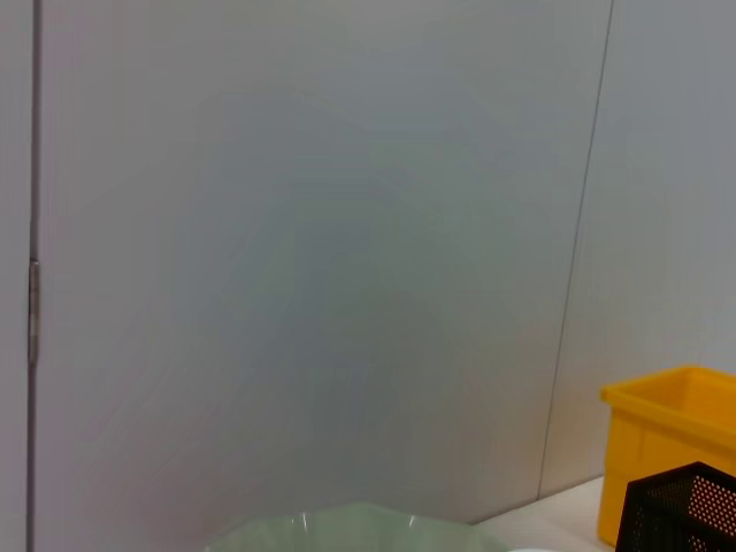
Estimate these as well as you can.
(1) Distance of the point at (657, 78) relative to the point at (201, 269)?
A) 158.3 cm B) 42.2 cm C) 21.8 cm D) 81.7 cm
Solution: B) 42.2 cm
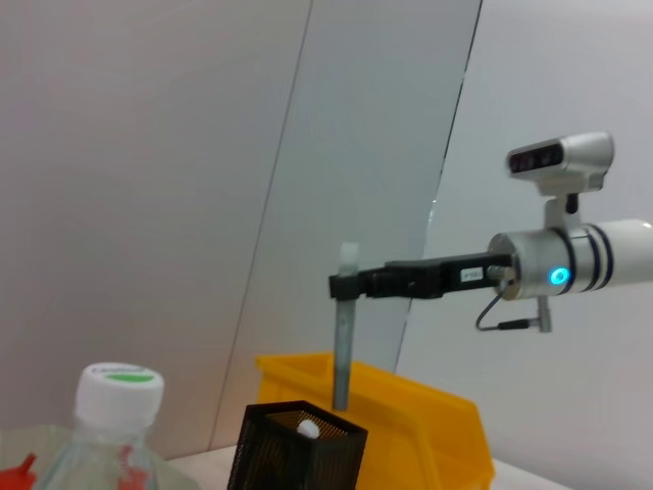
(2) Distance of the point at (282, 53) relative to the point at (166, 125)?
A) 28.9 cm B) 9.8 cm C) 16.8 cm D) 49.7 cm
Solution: C) 16.8 cm
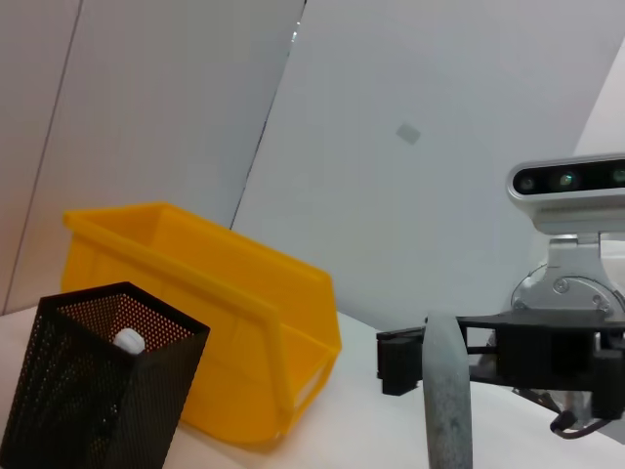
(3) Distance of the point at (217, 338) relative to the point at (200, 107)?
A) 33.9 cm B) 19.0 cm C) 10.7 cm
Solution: A) 33.9 cm
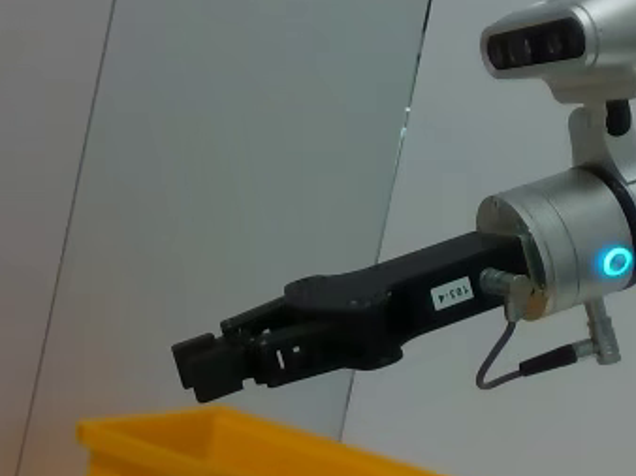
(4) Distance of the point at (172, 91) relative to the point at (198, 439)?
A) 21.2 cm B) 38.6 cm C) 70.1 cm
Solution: A) 21.2 cm
